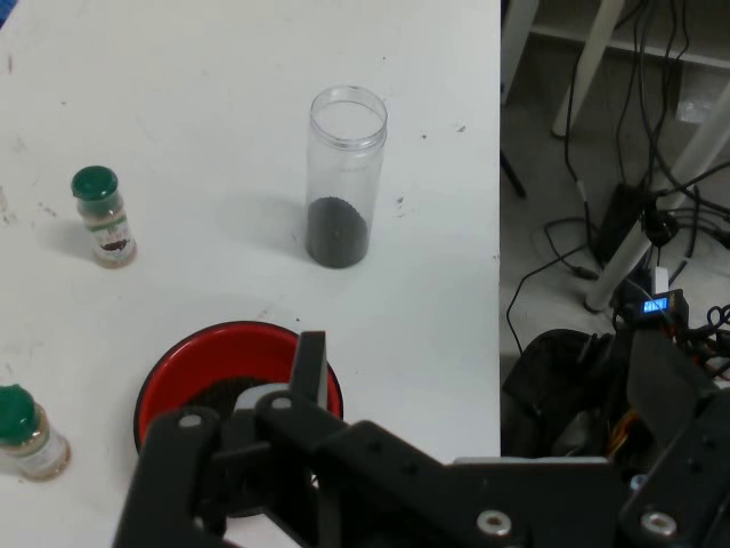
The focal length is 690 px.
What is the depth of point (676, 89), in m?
1.590
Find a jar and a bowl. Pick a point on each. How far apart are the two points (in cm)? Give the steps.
Jar: at (348, 117), depth: about 55.9 cm
Bowl: at (234, 348), depth: about 57.5 cm
Difference in the image plane: about 21.2 cm
Depth difference = 57.5 - 55.9 = 1.6 cm
Distance = sqrt(difference in the image plane^2 + depth difference^2) = sqrt(21.2^2 + 1.6^2) = 21.3 cm
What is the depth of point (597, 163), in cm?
150.2
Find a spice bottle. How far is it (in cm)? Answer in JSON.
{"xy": [95, 183], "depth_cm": 57.6}
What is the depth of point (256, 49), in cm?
82.8
